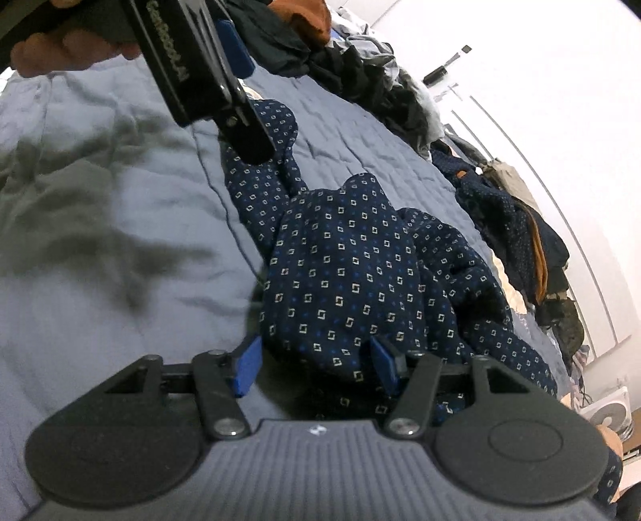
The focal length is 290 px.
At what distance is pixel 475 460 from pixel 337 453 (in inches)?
1.08

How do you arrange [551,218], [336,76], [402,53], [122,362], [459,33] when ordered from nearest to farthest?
1. [122,362]
2. [336,76]
3. [551,218]
4. [459,33]
5. [402,53]

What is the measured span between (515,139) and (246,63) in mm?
1754

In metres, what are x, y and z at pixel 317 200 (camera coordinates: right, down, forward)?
(0.001, -0.047, 0.204)

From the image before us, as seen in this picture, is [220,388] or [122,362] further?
[122,362]

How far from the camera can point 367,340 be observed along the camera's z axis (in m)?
0.15

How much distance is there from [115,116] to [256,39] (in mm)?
370

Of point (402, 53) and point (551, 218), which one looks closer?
point (551, 218)

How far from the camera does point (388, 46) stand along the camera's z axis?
2.009ft

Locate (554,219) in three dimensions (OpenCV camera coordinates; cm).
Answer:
(128.8, -26.6, 121.6)

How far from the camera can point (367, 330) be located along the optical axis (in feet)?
0.51

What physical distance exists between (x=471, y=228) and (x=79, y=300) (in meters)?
0.78

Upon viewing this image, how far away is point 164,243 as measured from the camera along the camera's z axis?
0.555 ft

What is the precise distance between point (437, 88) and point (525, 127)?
2.218 feet

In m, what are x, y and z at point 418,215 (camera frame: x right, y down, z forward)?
(0.114, -0.059, 0.319)

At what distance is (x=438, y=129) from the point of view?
68.1cm

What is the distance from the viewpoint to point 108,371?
0.11 meters

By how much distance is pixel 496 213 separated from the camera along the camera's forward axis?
0.71 metres

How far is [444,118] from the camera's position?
1.60m

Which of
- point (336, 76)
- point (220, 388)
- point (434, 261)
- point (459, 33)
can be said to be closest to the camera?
point (220, 388)

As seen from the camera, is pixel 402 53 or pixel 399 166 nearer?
pixel 399 166

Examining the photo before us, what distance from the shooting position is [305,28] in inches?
17.34

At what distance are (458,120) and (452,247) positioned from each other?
1753mm
